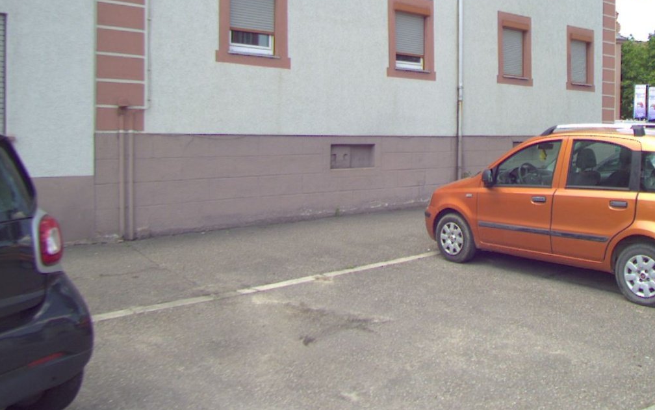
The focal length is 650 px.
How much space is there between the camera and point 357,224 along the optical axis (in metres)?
9.71

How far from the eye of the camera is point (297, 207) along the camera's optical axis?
1022 centimetres

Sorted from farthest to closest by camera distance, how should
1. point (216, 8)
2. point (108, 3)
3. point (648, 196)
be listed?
point (216, 8) → point (108, 3) → point (648, 196)

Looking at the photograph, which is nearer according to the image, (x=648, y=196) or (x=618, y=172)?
(x=648, y=196)

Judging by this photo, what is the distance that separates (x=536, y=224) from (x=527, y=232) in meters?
0.13

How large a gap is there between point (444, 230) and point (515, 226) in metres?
1.07

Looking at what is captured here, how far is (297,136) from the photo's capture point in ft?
33.3

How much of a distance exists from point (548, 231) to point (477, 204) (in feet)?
3.13

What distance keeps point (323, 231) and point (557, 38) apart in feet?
27.2

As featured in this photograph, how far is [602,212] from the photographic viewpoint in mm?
5808

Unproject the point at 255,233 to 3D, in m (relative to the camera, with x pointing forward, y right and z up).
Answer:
(8.94, -0.96, -0.37)

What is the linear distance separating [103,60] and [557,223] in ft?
19.1

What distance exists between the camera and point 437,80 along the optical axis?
39.0 ft

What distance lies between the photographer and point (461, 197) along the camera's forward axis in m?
7.25

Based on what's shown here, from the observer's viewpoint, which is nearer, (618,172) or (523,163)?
(618,172)

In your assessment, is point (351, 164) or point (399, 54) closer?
point (351, 164)

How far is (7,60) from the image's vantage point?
7.68m

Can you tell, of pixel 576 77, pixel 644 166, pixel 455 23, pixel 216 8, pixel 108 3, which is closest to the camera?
pixel 644 166

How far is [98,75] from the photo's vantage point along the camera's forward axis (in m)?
8.33

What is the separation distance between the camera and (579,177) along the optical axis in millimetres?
6192

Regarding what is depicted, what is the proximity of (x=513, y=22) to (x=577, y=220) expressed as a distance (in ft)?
26.7

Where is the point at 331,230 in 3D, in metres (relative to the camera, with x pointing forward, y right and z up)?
(9.13, 0.07, -0.34)

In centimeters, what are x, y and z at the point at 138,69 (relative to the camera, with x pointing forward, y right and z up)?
(858, -247, 172)
